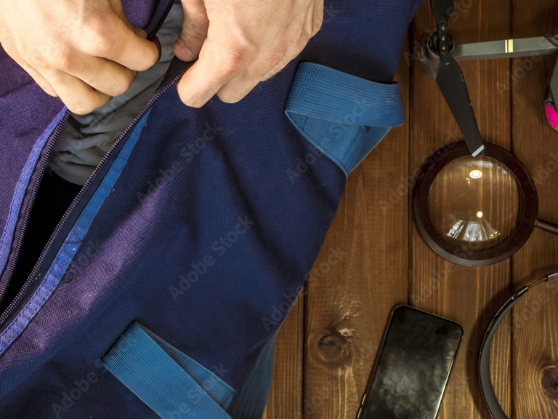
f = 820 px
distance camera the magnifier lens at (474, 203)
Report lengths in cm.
77.4
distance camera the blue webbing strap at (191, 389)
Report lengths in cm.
64.4
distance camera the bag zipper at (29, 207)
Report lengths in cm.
60.0
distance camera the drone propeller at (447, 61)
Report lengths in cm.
71.0
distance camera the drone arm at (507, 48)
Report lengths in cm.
73.4
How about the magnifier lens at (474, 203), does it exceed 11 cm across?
no
